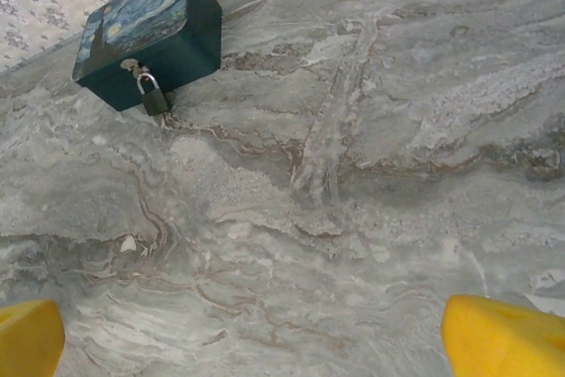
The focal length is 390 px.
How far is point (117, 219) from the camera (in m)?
0.433
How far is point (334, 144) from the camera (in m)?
0.343
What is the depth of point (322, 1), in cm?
43.3
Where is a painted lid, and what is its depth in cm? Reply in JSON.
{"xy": [145, 16], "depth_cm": 45.4}
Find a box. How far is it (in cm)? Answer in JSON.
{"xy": [163, 26], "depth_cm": 42.6}
